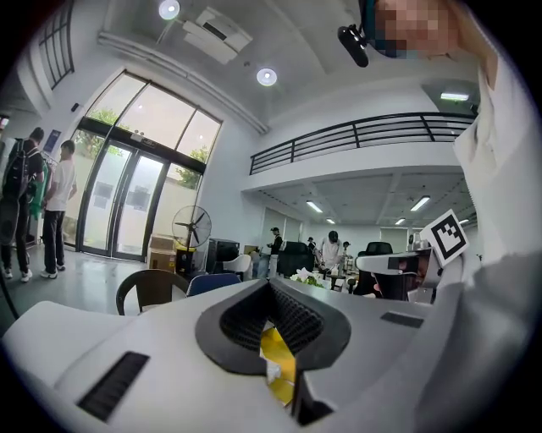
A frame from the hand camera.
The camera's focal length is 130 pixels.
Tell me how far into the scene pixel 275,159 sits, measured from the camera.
~3457 mm
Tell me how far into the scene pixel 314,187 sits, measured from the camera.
~3156 mm
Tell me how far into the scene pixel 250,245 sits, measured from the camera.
~4135 mm
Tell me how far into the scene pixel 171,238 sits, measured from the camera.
~2576 mm
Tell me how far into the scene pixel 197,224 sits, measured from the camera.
~2257 mm
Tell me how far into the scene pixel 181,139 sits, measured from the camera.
~2641 mm
